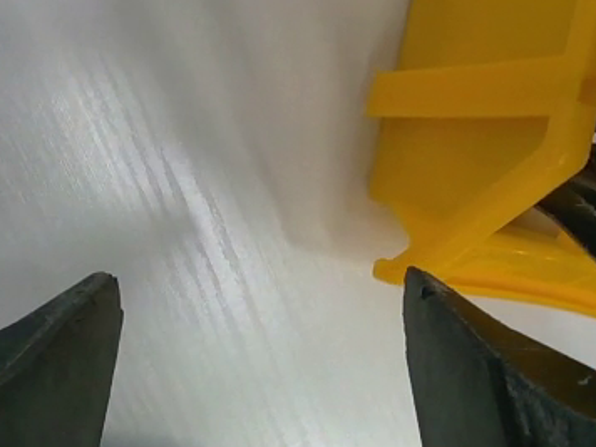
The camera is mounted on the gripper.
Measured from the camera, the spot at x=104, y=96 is 164 mm away.
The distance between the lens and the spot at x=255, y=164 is 191 mm.
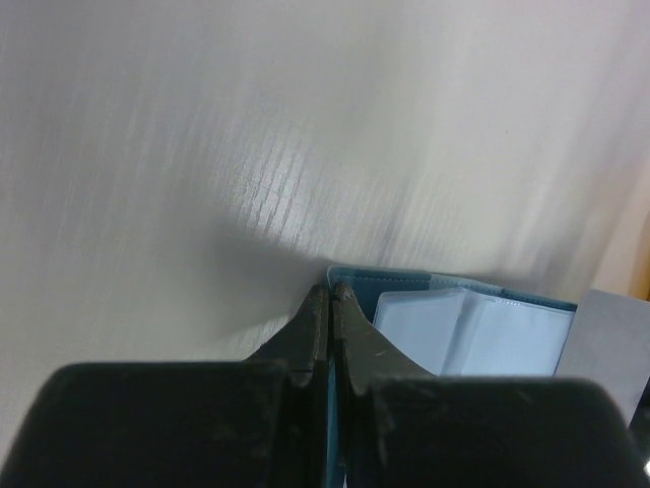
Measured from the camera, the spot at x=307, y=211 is 139 mm away.
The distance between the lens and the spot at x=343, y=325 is 101 mm.
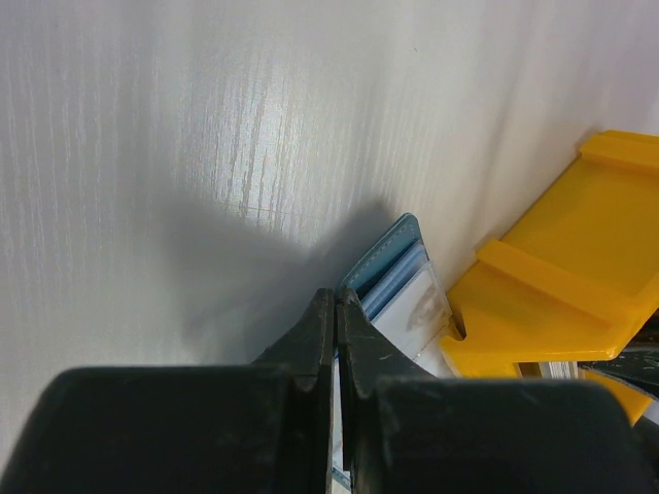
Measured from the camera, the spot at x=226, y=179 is 124 mm away.
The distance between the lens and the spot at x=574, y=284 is 173 mm.
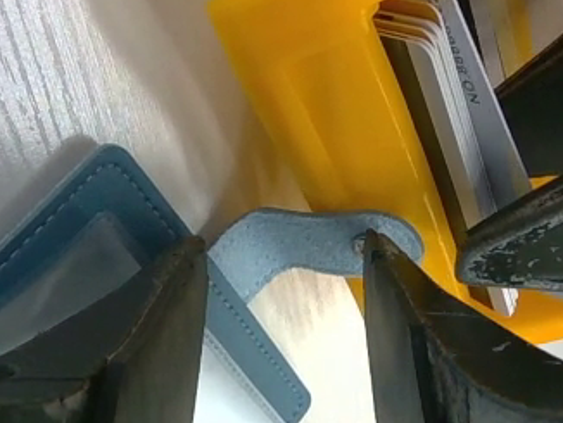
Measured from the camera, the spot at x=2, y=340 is 136 mm away.
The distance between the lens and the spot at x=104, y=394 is 71 mm.
